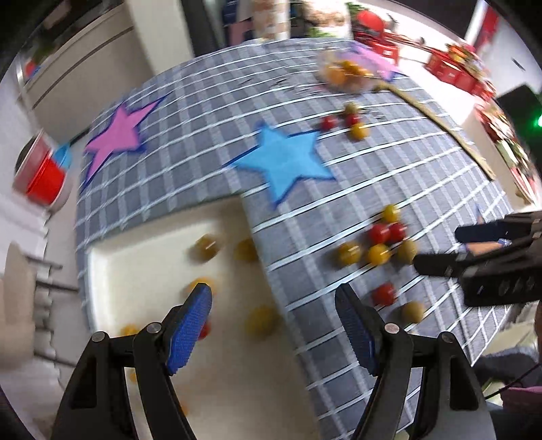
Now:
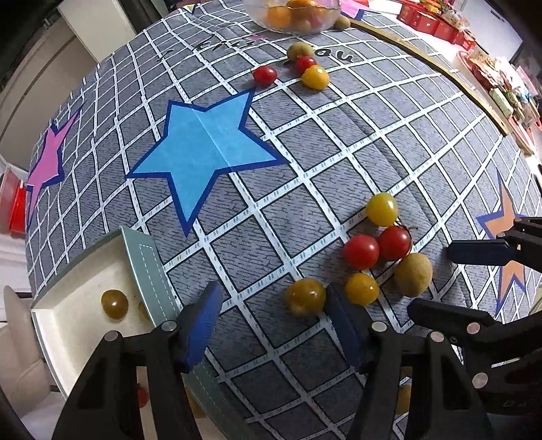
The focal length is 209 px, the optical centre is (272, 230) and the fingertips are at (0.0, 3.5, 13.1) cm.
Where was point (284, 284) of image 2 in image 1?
[333, 246]
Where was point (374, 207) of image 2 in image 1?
[387, 211]
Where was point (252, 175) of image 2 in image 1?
[317, 184]
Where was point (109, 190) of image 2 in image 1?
[203, 171]
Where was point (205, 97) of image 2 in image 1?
[285, 128]
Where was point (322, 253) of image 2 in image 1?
[355, 233]
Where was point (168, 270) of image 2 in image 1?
[260, 228]
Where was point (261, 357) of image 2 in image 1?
[318, 291]
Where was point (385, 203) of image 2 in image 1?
[393, 209]
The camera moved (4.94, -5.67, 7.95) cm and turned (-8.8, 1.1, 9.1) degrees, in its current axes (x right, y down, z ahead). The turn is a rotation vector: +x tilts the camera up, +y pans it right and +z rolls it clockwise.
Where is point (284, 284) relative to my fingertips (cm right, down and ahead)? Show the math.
Same point in image 1: (333, 246)
Lens distortion: small
With the camera's turn undone = (333, 246) rotated by (8.8, -1.1, -9.1) degrees = (328, 204)
Disparity in y = 204 − 284 = -80 px
Pixels from centre = 204 − 230 = -26 px
Depth = (focal length × move down − pixels from centre × move ahead) ÷ disparity = (209 × (-5.67) − (-26) × 7.95) ÷ (-80) = (-1185.03 − (-206.7)) ÷ (-80) = -978.33 ÷ (-80) = 12.2 cm
Right of the camera = (x − centre x) × depth ÷ focal length = (284 − 272) × 12.2 ÷ 209 = 0.7 cm
Down from the camera = (y − centre y) × depth ÷ focal length = (284 − 230) × 12.2 ÷ 209 = 3.2 cm
From the fingertips = (right, down, depth) − fingertips = (0.7, 3.2, 12.2) − (0.0, 3.5, 13.1) = (0.7, -0.3, -0.9) cm
Between the fingers? yes
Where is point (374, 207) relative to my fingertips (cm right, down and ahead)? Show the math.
Same point in image 1: (387, 211)
Lens distortion: too large to triangulate
Depth by eye ≈ 11.6 cm
Right of the camera ≈ 6.2 cm
Down from the camera ≈ -1.4 cm
From the fingertips = (right, down, depth) − fingertips = (6.2, -1.4, 11.6) − (0.0, 3.5, 13.1) = (6.2, -4.9, -1.5) cm
Between the fingers? no
